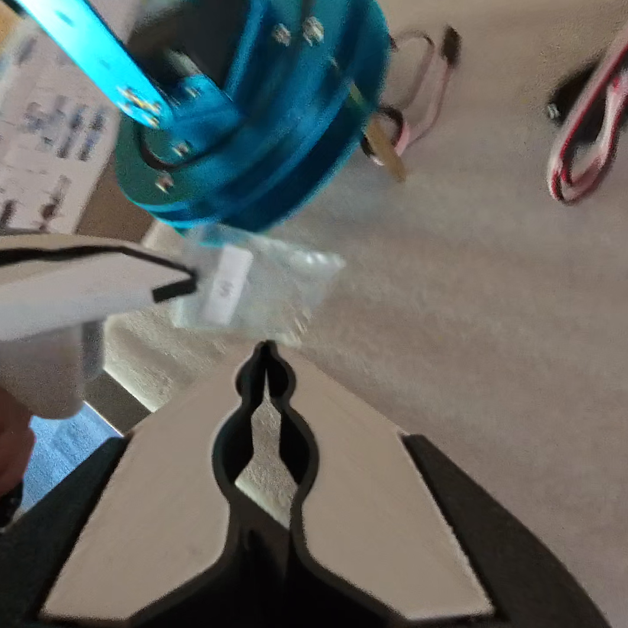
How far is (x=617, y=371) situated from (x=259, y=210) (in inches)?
5.20

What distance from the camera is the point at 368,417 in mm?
100

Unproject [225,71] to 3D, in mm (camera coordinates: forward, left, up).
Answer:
(181, 33, 81)

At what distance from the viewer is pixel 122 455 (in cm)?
8.4

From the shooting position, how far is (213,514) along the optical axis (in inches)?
2.85

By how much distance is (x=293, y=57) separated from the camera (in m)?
0.176

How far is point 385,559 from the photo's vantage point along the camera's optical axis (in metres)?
0.067

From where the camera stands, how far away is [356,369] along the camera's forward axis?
199 mm

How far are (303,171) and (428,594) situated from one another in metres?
0.153

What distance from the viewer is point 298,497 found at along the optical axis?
0.078 metres

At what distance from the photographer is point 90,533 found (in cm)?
6.7

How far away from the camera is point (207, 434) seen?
3.58 inches

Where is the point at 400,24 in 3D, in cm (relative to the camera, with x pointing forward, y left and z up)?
(26.4, -3.8, 13.5)

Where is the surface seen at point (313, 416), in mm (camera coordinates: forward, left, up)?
(99, 1, -23)
